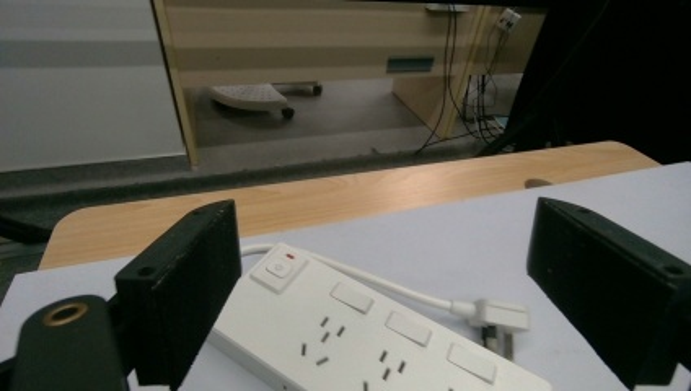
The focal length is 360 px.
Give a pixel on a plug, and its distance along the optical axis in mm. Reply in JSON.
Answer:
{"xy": [499, 316], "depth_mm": 245}

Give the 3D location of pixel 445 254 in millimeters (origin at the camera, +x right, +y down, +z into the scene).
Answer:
(93, 55, 330)

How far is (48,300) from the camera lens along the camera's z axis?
0.257 meters

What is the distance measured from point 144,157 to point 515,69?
162.6cm

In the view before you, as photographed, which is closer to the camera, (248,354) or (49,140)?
(248,354)

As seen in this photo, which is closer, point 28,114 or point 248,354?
point 248,354

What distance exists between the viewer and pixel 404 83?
2054 mm

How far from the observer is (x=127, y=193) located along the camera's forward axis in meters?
1.284

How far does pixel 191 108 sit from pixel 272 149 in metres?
0.377

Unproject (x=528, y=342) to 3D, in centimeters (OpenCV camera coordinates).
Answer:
(13.9, 11.2, 26.7)

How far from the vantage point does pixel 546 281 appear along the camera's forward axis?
0.307 feet

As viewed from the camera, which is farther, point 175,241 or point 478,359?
point 478,359

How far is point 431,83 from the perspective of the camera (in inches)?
70.74

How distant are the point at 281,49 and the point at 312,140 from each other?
495mm

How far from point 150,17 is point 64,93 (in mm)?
373

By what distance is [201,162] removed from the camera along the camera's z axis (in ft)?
4.839

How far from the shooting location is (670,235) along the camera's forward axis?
1.250 feet

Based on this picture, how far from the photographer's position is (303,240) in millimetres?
327
